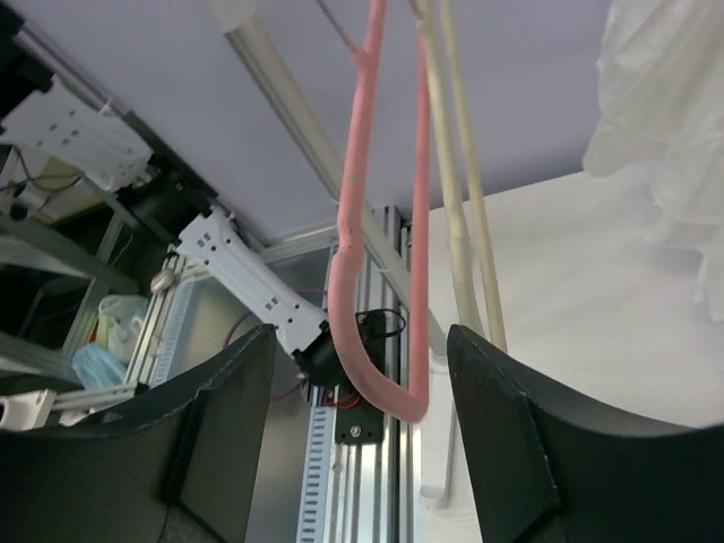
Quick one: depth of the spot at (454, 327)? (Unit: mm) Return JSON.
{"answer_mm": 146}
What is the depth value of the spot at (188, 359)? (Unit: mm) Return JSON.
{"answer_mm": 849}
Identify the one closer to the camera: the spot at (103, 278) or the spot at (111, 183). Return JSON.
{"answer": "spot at (111, 183)"}
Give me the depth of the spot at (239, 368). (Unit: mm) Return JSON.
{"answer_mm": 106}
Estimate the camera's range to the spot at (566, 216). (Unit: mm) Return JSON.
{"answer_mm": 645}
